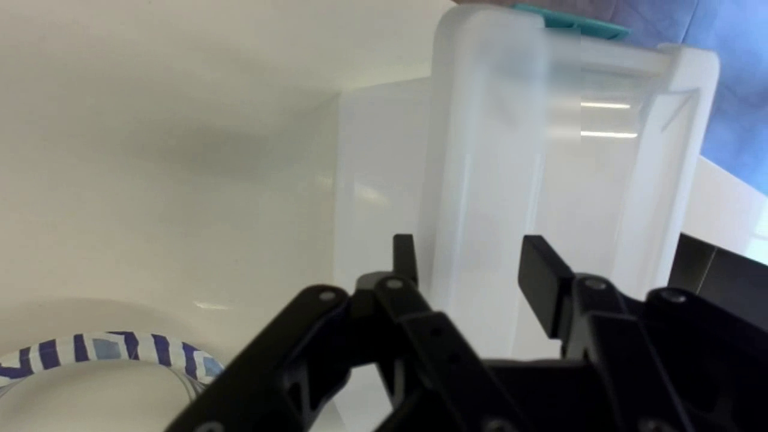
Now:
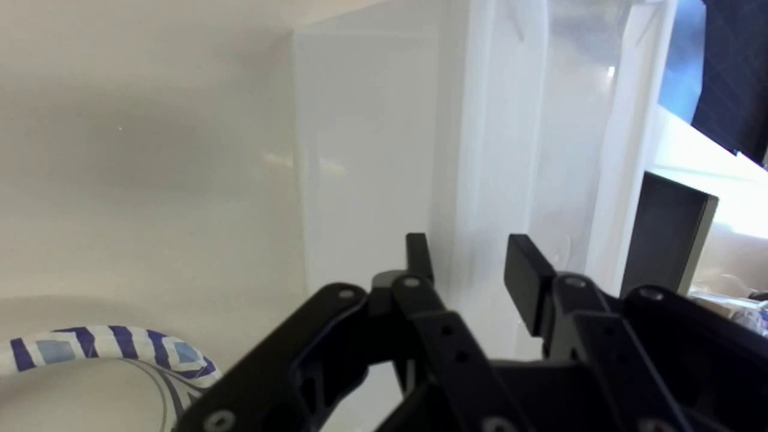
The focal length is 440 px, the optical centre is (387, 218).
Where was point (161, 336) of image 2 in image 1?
[193, 349]
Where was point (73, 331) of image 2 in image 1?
[121, 334]
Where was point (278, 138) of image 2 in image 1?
[321, 186]
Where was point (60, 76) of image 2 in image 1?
[148, 124]
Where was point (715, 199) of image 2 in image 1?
out of view
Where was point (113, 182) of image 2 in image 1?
[176, 212]
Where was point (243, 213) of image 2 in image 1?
[282, 249]
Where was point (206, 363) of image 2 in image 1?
hidden
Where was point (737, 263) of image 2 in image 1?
out of view
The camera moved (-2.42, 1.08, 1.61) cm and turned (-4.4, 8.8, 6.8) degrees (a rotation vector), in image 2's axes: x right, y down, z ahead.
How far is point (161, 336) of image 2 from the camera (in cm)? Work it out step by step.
Same point in image 1: (193, 349)
Lens distortion: small
With the camera's turn undone = (193, 349) rotated by (4.4, -8.8, -6.8) degrees = (128, 349)
Disparity in x = 128 - 161 = -33 px
Pixels from centre = 128 - 387 = -259 px
Depth = (focal length * move right - pixels from centre * move ahead) / disparity = (440 * (-2.42) - (-259) * 1.61) / (-33) = (-1064.8 - (-416.99)) / (-33) = -647.81 / (-33) = 19.6 cm
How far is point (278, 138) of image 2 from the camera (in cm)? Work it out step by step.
Same point in image 1: (321, 186)
Lens distortion: small
With the camera's turn undone = (321, 186) rotated by (4.4, -8.8, -6.8) degrees = (243, 163)
Disparity in x = 243 - 278 = -35 px
Pixels from centre = 243 - 387 = -144 px
Depth = (focal length * move right - pixels from centre * move ahead) / disparity = (440 * (-2.42) - (-144) * 1.61) / (-35) = (-1064.8 - (-231.84)) / (-35) = -832.96 / (-35) = 23.8 cm
